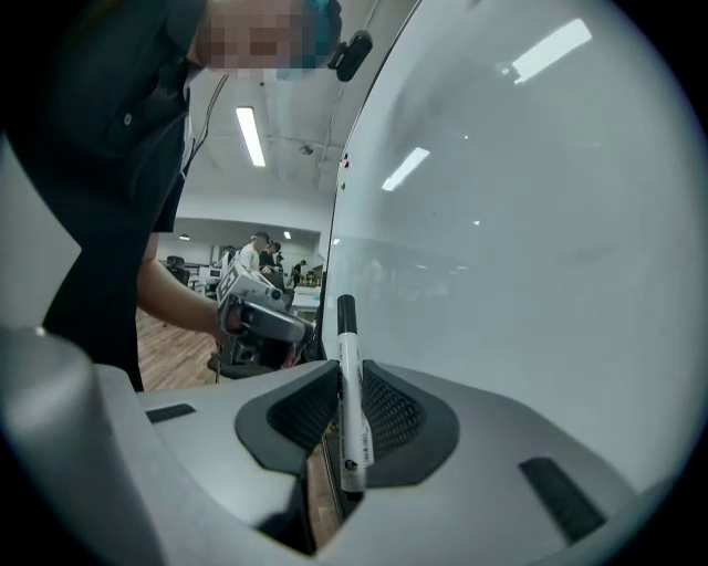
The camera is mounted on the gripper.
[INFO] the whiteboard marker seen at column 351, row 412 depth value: 9 centimeters
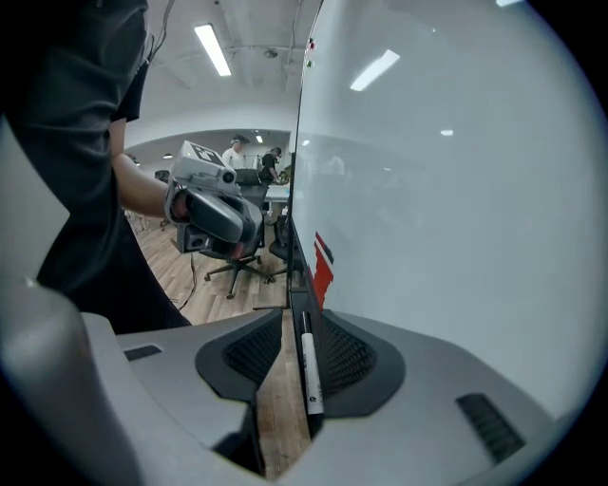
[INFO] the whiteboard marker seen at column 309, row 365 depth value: 14 centimeters
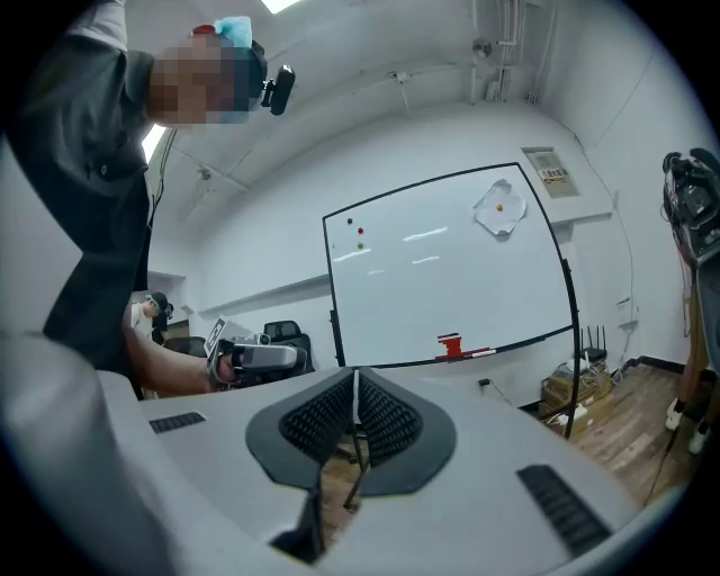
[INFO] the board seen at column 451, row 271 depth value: 74 centimeters
